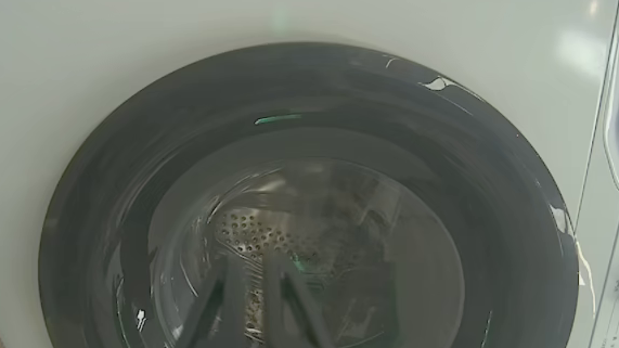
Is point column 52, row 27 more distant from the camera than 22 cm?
Yep.
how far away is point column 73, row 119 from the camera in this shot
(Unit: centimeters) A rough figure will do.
I'd estimate 44 cm.
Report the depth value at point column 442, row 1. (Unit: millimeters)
It's about 413 mm away.
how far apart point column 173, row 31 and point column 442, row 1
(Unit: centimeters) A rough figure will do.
Estimated: 21 cm.
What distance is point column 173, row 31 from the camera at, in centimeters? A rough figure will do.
Roughly 42 cm from the viewpoint.
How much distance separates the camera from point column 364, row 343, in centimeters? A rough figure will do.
Its depth is about 56 cm.
